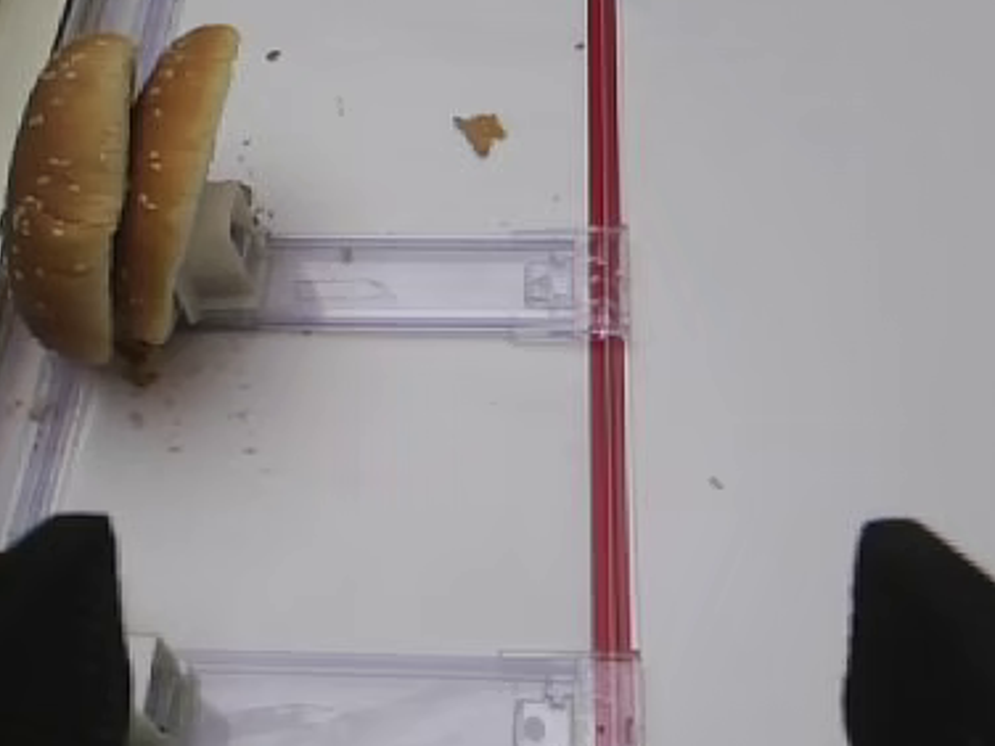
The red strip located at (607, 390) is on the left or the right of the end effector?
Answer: Right.
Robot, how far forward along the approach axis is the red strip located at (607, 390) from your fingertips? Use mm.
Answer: 244 millimetres.
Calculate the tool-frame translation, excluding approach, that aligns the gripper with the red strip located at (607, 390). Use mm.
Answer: 37 millimetres to the right, 104 millimetres down.
